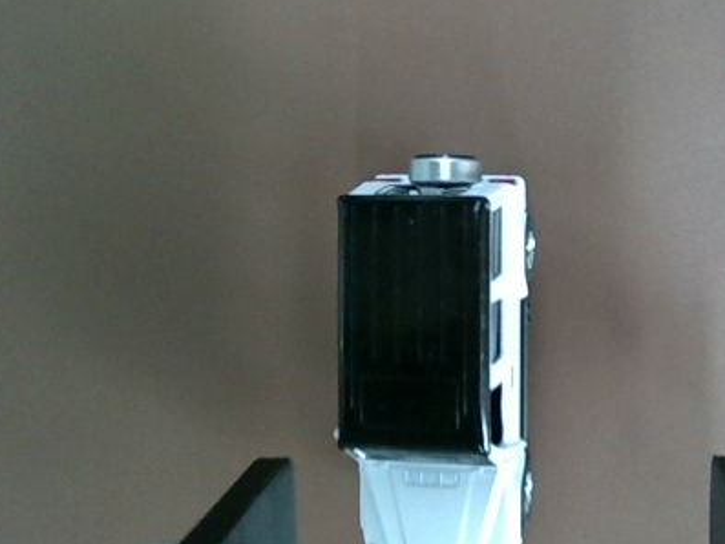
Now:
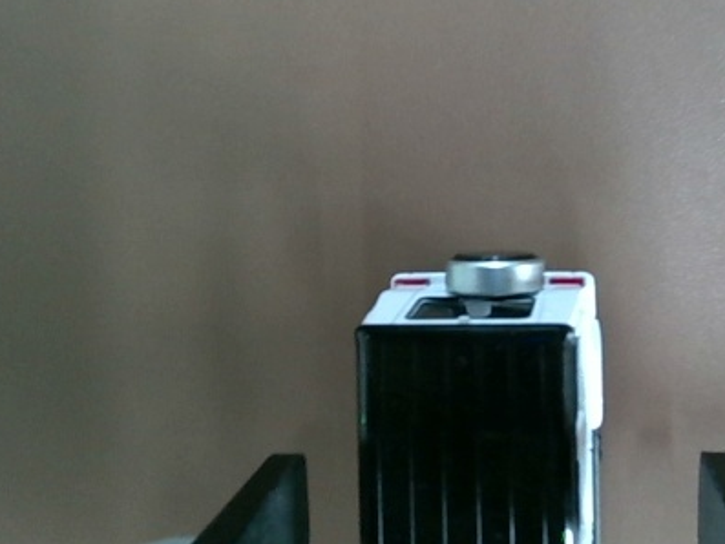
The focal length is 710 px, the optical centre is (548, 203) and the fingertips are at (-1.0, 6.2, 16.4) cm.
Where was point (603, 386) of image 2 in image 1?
[526, 264]
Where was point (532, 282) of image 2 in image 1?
[470, 174]
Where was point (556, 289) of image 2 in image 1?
[490, 184]
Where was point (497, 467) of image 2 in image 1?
[432, 296]
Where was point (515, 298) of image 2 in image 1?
[457, 186]
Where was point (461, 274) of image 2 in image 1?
[418, 167]
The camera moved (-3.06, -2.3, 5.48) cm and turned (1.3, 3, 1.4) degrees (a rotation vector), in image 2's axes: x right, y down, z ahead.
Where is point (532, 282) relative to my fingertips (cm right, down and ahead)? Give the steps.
Match in image 1: (470, 174)
Lens distortion: small
With the camera's turn undone = (470, 174) rotated by (-1.3, -3, -1.4) degrees = (432, 192)
Parallax in x = 432 - 532 = -100 px
Pixels from centre = 432 - 548 = -116 px
Depth = (focal length · move right - pixels from centre · move ahead) / parallax = (710 · (-3.06) - (-116) · 5.48) / (-100) = (-2172.6 - (-635.68)) / (-100) = -1536.92 / (-100) = 15.4 cm
Right of the camera = (x - centre x) · depth / focal length = (532 - 548) · 15.4 / 710 = -0.3 cm
Down from the camera = (y - centre y) · depth / focal length = (282 - 203) · 15.4 / 710 = 1.7 cm
Offset = (right, down, depth) - fingertips = (-0.3, 1.7, 15.4) - (-1.0, 6.2, 16.4) = (0.7, -4.5, -1.0) cm
Would closing now pinch that exact spot? no
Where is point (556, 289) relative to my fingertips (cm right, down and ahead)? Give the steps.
Match in image 1: (490, 184)
Lens distortion: small
With the camera's turn undone = (490, 184) rotated by (-1.3, -3, -1.4) degrees = (452, 202)
Parallax in x = 452 - 556 = -104 px
Pixels from centre = 452 - 548 = -96 px
Depth = (focal length · move right - pixels from centre · move ahead) / parallax = (710 · (-3.06) - (-96) · 5.48) / (-104) = (-2172.6 - (-526.08)) / (-104) = -1646.52 / (-104) = 15.8 cm
Right of the camera = (x - centre x) · depth / focal length = (556 - 548) · 15.8 / 710 = 0.2 cm
Down from the camera = (y - centre y) · depth / focal length = (289 - 203) · 15.8 / 710 = 1.9 cm
Offset = (right, down, depth) - fingertips = (0.2, 1.9, 15.8) - (-1.0, 6.2, 16.4) = (1.2, -4.3, -0.6) cm
Would closing now pinch that exact spot? no
